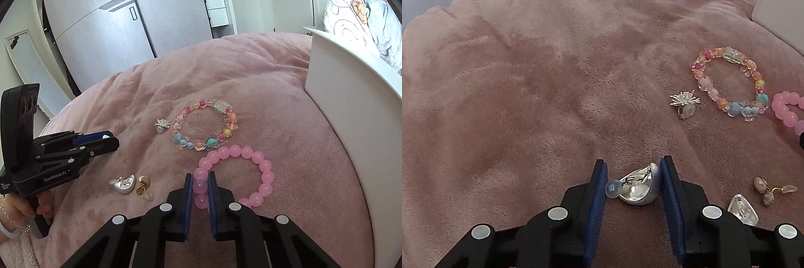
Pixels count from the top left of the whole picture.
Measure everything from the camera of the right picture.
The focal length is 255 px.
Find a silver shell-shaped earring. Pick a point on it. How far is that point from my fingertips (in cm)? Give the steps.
Where the fingertips would meet: pixel (629, 168), depth ≈ 13.1 cm
Silver shell-shaped earring: pixel (639, 184), depth ≈ 11.2 cm
Forward = object depth - fingertip depth = 11.2 - 13.1 = -1.9 cm
Right of the fingertips ≈ 0.5 cm
Down from the fingertips ≈ 0.3 cm
Distance = √(forward² + right² + down²) = √((-1.9)² + 0.5² + 0.3²) = 2.0 cm
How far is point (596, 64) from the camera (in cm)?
19.3
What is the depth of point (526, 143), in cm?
13.7
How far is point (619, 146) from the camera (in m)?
0.15
